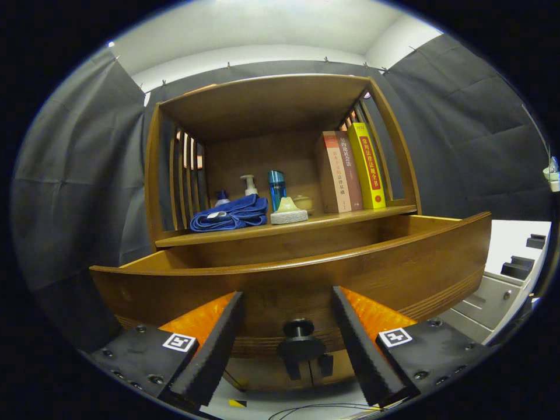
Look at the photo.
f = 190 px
(1) closer one? the surface at (214,280) / the pump bottle at (249,184)
Solution: The surface at (214,280).
(2) closer one? the folded blue towel at (230,213) / the countertop at (353,218)
Solution: The countertop.
(3) closer one? the blue bottle at (276,185) / the surface at (395,91)
Solution: The blue bottle at (276,185).
(4) closer one? the surface at (360,280) / the surface at (319,142)
Solution: The surface at (360,280).
